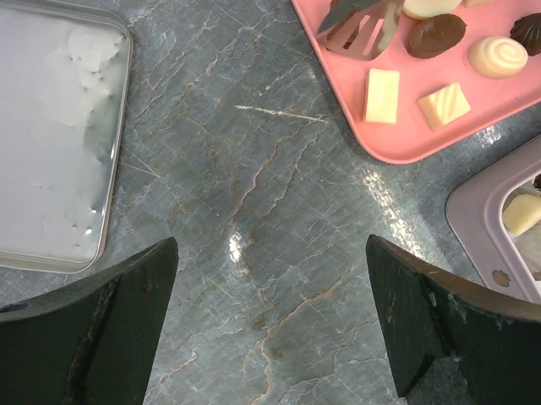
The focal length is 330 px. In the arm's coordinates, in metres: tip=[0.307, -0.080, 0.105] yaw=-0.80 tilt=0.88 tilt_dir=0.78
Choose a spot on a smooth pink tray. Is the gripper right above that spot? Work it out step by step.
Smooth pink tray: pixel (408, 141)
Spot straight below the gripper: (273, 229)
Gap right in the image: about 0.099 m
Gap up in the image: about 0.064 m
Image right, in the arm's axes = (cos(yaw), sin(yaw)) = (cos(-0.80), sin(-0.80)) = (0.697, -0.717)
Image up, in the arm's axes = (-sin(yaw), cos(yaw)) = (0.717, 0.697)
Move = gap right * image right + gap up * image up = 0.099 * (0.697, -0.717) + 0.064 * (0.717, 0.697) = (0.115, -0.026) m
New position = tip + move = (0.307, -0.080) + (0.115, -0.026) = (0.422, -0.106) m
Distance to move = sqrt(0.115^2 + (-0.026)^2) = 0.118 m
Lined up (within 0.02 m)? 0.118 >= 0.02, so no
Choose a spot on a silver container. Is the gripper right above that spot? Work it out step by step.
Silver container: pixel (66, 52)
Spot straight below the gripper: (273, 229)
Gap right in the image: about -0.148 m
Gap up in the image: about 0.127 m
Image right, in the arm's axes = (cos(yaw), sin(yaw)) = (cos(-0.80), sin(-0.80)) = (0.697, -0.717)
Image up, in the arm's axes = (-sin(yaw), cos(yaw)) = (0.717, 0.697)
Move = gap right * image right + gap up * image up = -0.148 * (0.697, -0.717) + 0.127 * (0.717, 0.697) = (-0.012, 0.195) m
New position = tip + move = (0.307, -0.080) + (-0.012, 0.195) = (0.295, 0.115) m
Distance to move = sqrt((-0.012)^2 + 0.195^2) = 0.195 m
Lined up (within 0.02 m)? 0.195 >= 0.02, so no
